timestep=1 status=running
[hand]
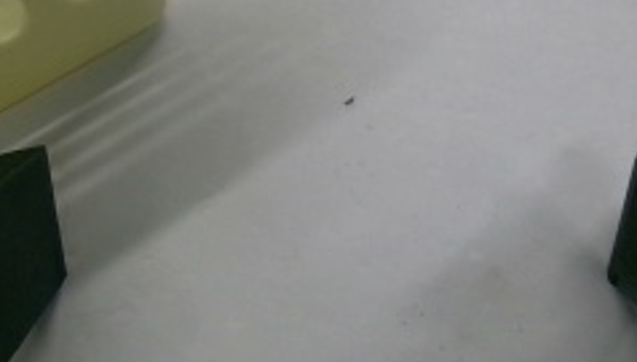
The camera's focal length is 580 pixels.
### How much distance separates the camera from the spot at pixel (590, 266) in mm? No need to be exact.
99

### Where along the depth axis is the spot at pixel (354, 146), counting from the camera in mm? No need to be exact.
107

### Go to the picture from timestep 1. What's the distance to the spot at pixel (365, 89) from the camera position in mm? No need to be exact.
113

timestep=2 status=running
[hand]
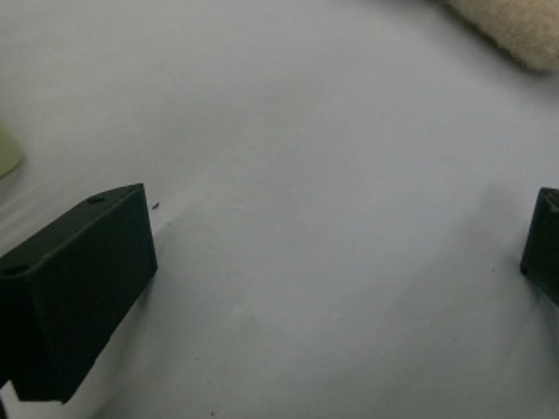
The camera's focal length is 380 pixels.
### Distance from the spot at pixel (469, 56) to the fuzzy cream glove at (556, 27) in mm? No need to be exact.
26

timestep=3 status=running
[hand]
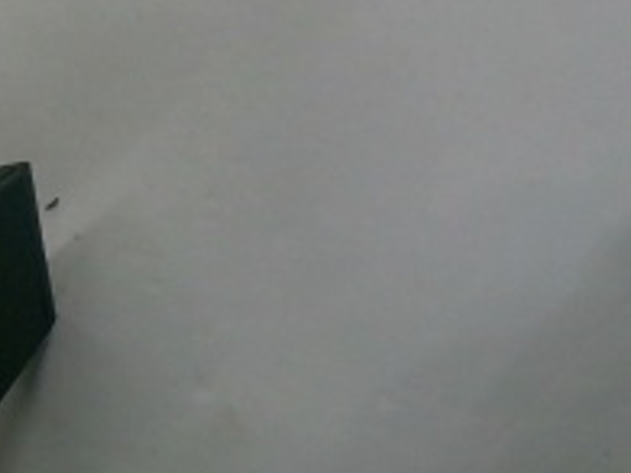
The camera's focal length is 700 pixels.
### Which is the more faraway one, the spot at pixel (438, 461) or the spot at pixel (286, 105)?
spot at pixel (286, 105)

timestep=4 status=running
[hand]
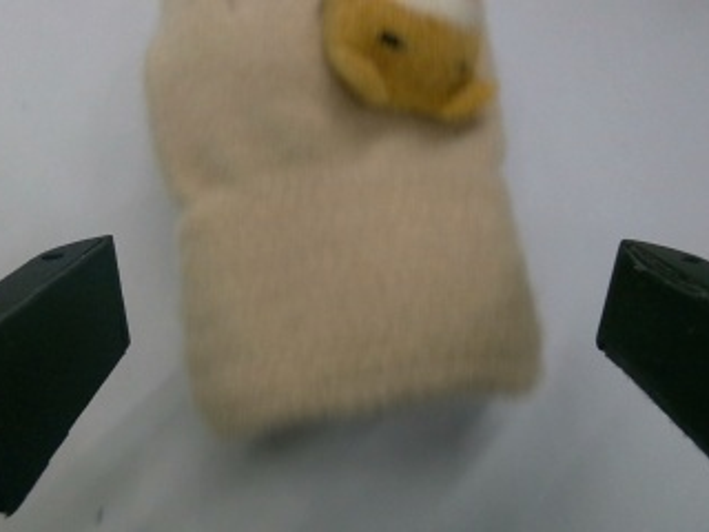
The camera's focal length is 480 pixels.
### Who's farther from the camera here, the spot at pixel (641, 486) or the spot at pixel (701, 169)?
spot at pixel (701, 169)

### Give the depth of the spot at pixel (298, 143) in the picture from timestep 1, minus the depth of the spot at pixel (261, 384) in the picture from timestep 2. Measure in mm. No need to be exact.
21

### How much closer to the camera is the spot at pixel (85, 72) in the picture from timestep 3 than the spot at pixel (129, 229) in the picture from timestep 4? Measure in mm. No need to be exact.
29

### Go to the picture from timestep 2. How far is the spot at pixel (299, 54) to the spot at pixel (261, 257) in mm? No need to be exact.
71

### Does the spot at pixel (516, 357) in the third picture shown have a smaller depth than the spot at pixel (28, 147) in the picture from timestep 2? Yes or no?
Yes

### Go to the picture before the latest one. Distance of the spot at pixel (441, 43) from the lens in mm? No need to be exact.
115

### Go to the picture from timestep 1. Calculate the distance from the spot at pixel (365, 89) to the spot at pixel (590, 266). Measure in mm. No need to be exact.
51

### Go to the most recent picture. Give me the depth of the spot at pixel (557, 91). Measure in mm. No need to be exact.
174

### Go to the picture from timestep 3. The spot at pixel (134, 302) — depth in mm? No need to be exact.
99

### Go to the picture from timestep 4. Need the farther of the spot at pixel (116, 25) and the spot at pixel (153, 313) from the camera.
spot at pixel (116, 25)

